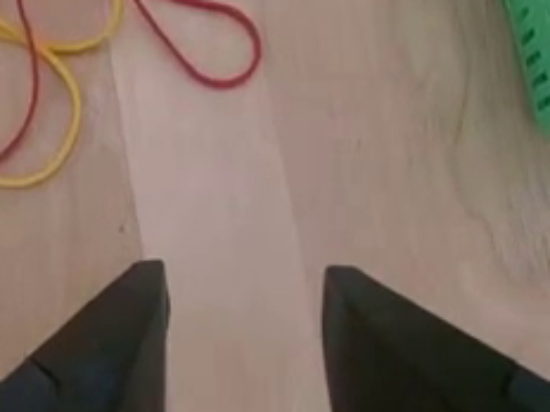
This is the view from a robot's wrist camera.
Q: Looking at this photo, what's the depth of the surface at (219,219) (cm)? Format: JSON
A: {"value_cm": 23.3}
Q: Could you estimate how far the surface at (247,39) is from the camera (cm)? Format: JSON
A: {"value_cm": 24.2}
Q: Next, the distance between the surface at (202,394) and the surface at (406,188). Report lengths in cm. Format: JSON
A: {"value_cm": 8.8}
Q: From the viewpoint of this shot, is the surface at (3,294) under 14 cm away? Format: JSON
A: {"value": false}
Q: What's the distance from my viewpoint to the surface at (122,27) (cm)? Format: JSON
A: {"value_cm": 23.5}
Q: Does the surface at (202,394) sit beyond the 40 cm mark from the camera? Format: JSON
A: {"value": false}
